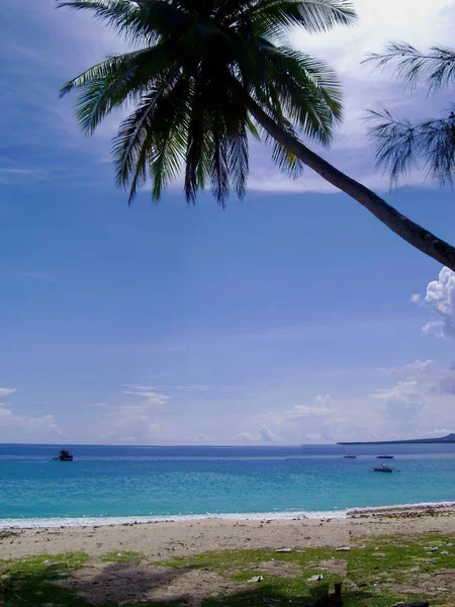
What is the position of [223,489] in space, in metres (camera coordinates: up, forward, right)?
(-13.33, 42.94, -0.25)

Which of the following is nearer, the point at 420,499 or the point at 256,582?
the point at 256,582

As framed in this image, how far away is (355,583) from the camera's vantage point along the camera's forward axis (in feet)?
27.0

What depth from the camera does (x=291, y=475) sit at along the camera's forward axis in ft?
202

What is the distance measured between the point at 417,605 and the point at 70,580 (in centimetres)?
553

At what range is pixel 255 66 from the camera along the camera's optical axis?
998 centimetres

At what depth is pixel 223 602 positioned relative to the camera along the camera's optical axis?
24.5 feet

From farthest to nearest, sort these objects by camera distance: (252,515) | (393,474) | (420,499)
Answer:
1. (393,474)
2. (420,499)
3. (252,515)

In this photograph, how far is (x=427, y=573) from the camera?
8711 millimetres

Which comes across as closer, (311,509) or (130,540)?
(130,540)

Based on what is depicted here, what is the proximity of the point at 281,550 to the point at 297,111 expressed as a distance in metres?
8.31

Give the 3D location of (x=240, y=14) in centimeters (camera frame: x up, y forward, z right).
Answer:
(550, 1139, 24)

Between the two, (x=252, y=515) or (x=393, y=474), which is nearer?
(x=252, y=515)

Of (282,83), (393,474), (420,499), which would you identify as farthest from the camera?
(393,474)

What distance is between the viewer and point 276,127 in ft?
32.8

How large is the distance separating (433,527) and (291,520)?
16.3ft

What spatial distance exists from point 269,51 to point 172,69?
6.22 feet

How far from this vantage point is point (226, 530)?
1548 centimetres

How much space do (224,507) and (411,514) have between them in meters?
12.9

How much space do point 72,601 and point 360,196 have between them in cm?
663

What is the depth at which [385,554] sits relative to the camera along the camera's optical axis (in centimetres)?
1048

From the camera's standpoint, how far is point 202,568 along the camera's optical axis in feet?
32.0

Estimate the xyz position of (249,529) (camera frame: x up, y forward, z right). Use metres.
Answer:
(-5.89, 15.56, 0.57)
